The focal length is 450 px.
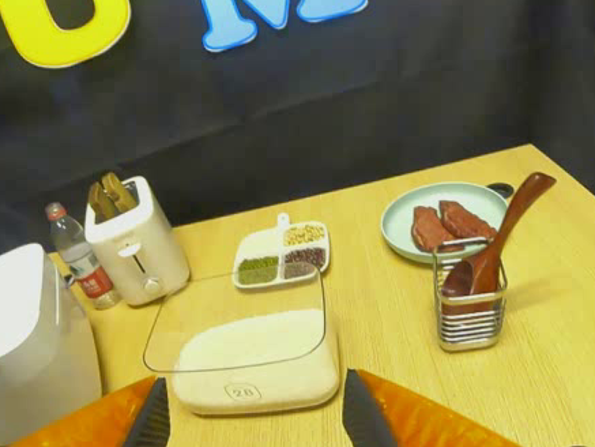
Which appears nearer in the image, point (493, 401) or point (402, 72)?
point (493, 401)

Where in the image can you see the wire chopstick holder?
[467, 314]

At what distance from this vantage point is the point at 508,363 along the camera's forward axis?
414 millimetres

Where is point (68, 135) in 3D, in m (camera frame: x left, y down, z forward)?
(0.492, -0.213, 0.836)

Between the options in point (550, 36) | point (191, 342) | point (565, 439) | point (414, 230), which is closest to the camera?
point (565, 439)

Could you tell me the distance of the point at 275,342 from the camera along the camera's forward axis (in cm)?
51.7

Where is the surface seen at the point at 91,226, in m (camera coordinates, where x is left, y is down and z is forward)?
(0.323, 0.009, 0.638)

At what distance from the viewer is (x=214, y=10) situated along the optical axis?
2.458 feet

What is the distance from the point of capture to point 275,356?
1.609ft

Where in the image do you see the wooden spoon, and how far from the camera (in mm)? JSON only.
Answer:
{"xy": [497, 239], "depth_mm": 416}

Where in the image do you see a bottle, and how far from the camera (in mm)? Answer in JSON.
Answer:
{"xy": [75, 252], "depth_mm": 633}

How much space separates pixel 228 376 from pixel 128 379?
20.7 cm

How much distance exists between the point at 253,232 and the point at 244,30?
17.63 inches

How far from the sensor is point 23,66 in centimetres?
73.7

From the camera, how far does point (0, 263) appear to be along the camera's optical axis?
0.56 metres

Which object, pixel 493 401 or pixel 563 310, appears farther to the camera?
pixel 563 310

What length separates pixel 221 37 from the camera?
0.78m

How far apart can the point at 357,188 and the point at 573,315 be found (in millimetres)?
503

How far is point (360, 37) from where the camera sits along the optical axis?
79.8 centimetres

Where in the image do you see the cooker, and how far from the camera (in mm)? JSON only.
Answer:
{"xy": [7, 355], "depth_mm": 366}

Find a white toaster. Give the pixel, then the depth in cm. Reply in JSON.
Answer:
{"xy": [139, 245], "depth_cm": 62.8}

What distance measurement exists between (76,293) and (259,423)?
1.684 feet
